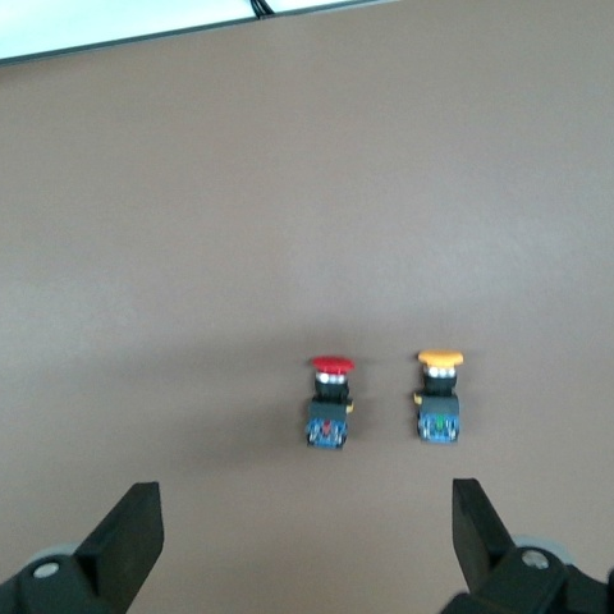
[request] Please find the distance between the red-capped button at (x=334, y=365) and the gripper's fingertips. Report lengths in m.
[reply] I'd put it at 0.275 m.
